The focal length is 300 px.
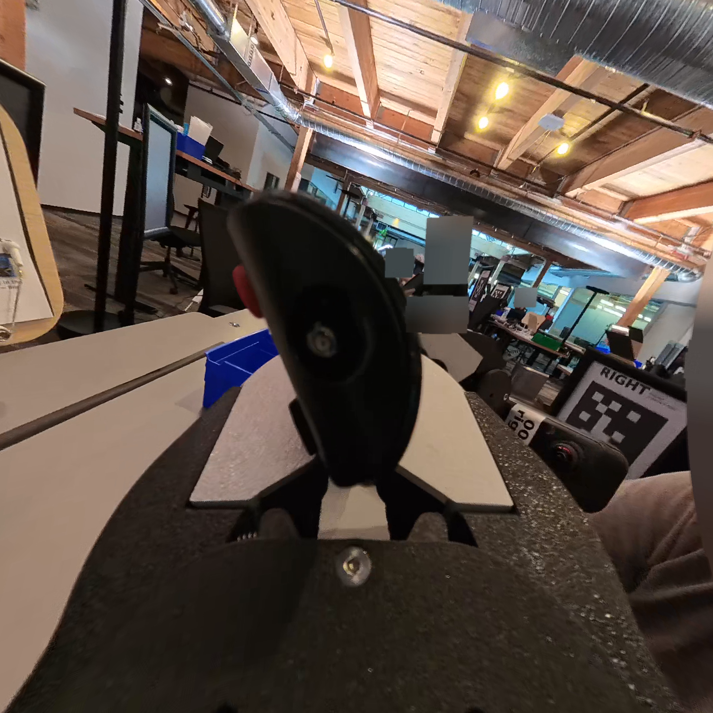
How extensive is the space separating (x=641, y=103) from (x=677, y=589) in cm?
491.7

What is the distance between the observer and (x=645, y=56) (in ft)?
5.691

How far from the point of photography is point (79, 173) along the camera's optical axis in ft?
13.508

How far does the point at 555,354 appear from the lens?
4152mm

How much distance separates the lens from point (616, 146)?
4.021 m

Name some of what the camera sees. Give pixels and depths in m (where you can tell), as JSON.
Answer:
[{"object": "blue bin", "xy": [235, 366]}, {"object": "remote", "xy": [332, 339], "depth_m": 0.055}]

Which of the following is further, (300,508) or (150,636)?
(300,508)

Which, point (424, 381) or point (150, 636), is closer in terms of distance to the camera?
point (150, 636)

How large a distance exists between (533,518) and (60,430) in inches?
20.18

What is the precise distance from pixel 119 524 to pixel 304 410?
41 mm

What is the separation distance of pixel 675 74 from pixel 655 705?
305.7 cm

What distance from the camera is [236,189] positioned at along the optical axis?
9.303ft

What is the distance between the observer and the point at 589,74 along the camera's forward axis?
2679mm

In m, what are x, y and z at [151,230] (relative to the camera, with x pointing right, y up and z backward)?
(-0.582, 0.358, -0.849)

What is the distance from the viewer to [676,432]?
0.599 m

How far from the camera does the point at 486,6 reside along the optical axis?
181.1 centimetres

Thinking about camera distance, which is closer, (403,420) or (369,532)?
(403,420)

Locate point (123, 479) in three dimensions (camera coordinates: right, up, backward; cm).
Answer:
(-26.8, -14.1, -34.5)
